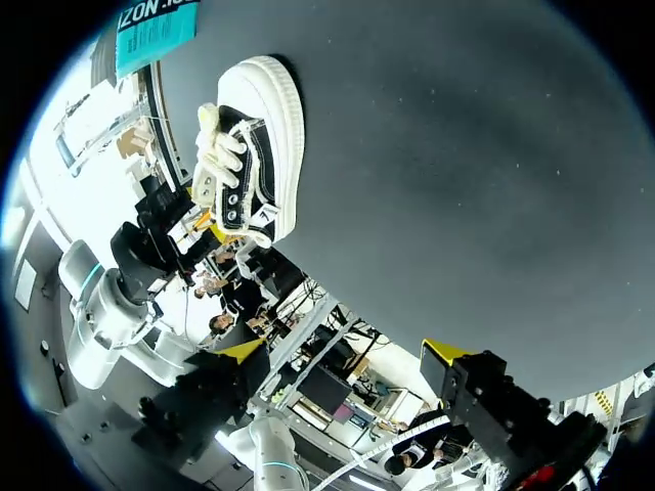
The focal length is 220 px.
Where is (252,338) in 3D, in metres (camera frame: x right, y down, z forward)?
(-0.651, 0.562, 1.401)

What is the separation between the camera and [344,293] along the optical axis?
35.5cm

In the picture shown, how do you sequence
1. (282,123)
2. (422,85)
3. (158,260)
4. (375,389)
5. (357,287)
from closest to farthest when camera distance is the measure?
(422,85)
(282,123)
(158,260)
(357,287)
(375,389)

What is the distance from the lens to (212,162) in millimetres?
154

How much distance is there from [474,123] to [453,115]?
1.4cm

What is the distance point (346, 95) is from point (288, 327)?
1.480m

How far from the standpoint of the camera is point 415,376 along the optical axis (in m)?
2.618

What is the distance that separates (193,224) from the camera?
267.4cm

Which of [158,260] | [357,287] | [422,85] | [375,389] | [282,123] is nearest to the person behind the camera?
[422,85]

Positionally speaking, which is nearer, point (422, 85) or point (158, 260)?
point (422, 85)

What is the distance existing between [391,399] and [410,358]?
1934 millimetres

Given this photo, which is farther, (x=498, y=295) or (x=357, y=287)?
(x=357, y=287)

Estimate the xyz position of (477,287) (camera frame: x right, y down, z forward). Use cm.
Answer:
(12.9, 2.6, 17.4)

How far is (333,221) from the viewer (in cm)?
25.0

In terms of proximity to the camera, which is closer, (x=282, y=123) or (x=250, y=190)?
(x=282, y=123)

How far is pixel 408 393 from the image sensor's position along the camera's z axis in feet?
10.620

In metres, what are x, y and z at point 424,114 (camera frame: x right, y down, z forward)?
(0.055, -0.098, 0.111)

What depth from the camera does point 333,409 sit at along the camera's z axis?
110.8 cm

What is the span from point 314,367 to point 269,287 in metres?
0.741

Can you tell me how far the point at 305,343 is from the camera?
1312mm

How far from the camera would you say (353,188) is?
7.76 inches

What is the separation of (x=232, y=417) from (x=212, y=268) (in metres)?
3.800

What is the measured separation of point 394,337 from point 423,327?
8.7 cm
